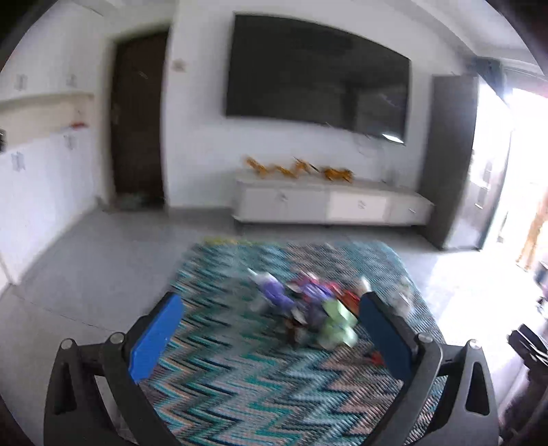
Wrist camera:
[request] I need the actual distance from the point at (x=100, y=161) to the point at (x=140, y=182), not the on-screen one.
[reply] About 61.3 centimeters
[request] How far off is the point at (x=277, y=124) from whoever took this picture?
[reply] About 142.0 centimeters
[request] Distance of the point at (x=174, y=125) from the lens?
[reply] About 134.2 centimeters
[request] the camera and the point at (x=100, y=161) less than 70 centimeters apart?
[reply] No
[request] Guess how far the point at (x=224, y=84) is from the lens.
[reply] About 123.1 centimeters
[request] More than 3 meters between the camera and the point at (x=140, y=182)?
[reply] No
